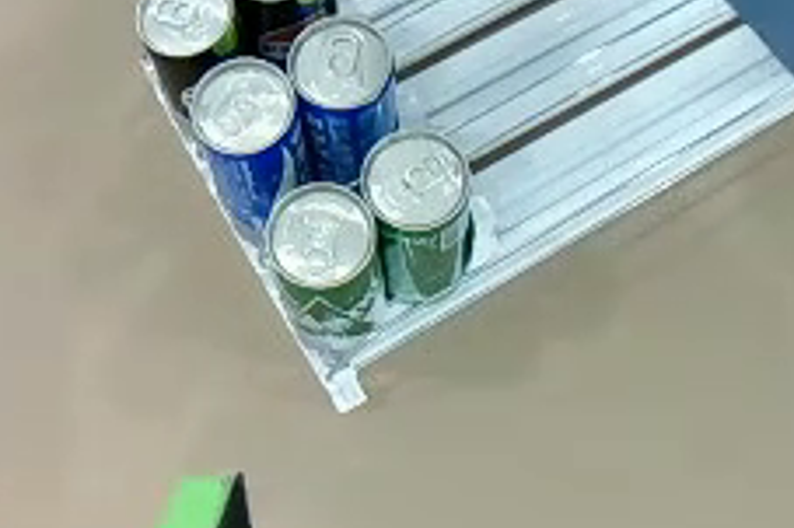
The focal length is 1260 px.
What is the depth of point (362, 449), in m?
0.675
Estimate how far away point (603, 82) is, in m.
0.770
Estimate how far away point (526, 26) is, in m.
0.782
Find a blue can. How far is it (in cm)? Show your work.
Position in the image: (344, 64)
Opposite edges: (301, 112), (393, 90)
Span in pixels = sqrt((393 - 301)^2 + (112 - 90)^2) = 95 px
Actual span ≈ 4.6 cm
Depth = focal length * actual span / span in pixels = 1260 * 4.6 / 95 = 61.0 cm
